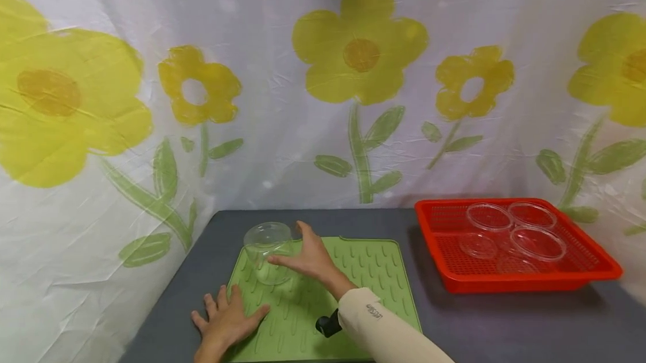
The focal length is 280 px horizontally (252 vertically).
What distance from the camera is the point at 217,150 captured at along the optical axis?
0.720 meters

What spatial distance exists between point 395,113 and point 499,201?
0.352 meters

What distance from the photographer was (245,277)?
2.134 feet

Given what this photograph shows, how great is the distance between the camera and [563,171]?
0.683 meters

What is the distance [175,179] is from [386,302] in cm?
51.3

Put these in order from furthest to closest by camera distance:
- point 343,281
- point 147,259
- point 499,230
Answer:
point 499,230, point 147,259, point 343,281

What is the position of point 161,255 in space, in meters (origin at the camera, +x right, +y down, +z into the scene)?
(-0.323, 0.167, 0.583)

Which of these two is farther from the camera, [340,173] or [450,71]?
[340,173]

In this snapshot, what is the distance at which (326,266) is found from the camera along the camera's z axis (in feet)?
1.597

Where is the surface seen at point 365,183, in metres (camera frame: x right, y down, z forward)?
(0.123, 0.008, 0.794)

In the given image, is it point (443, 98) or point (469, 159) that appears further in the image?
point (469, 159)

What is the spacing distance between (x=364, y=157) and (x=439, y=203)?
0.771 feet

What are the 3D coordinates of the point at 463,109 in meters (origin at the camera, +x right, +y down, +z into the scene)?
(0.341, -0.194, 0.648)

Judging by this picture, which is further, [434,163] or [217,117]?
[434,163]

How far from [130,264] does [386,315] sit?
0.443 m

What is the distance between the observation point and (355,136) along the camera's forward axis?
69.7 cm

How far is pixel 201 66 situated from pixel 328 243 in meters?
0.527

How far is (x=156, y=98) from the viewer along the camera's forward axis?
1.680ft

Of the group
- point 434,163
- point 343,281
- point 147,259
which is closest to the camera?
point 343,281

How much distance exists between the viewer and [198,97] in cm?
62.7

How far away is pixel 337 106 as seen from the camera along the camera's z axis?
0.635m

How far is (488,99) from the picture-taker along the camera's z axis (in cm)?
63.5

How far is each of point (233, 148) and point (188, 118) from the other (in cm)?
12.0
